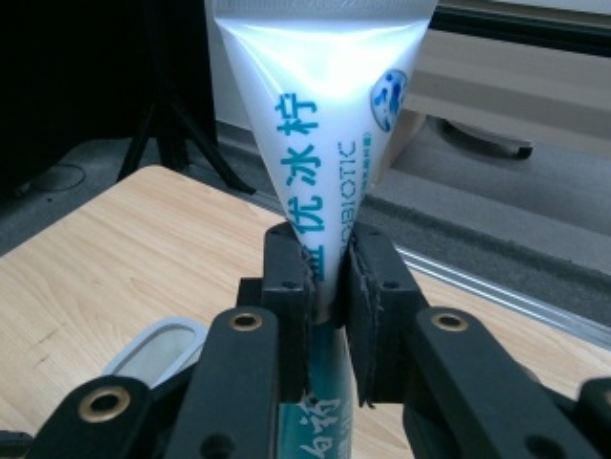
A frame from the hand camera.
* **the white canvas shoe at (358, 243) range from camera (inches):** not in the image
* **the tube at (323, 123) distance from lens (inches):** 3.1
